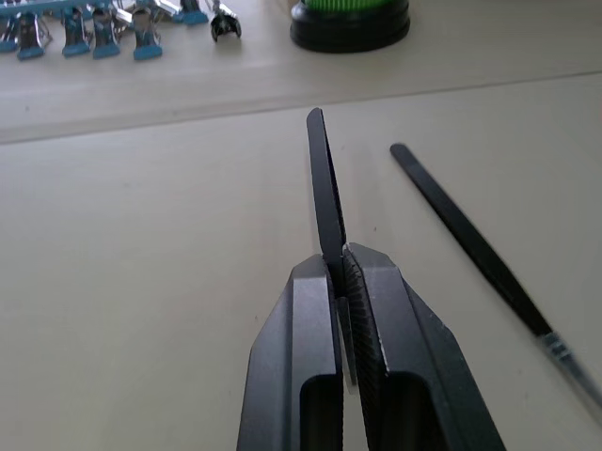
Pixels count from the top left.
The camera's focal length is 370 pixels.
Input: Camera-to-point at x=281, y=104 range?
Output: Approximately 16.0cm
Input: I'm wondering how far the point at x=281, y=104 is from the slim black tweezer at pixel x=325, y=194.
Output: Approximately 7.1cm
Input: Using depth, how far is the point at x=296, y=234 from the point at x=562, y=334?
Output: Approximately 7.2cm
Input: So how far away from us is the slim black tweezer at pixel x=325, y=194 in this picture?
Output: Approximately 10.6cm
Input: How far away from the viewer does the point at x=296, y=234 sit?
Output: Approximately 11.0cm
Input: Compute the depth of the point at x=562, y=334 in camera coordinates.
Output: Approximately 8.7cm
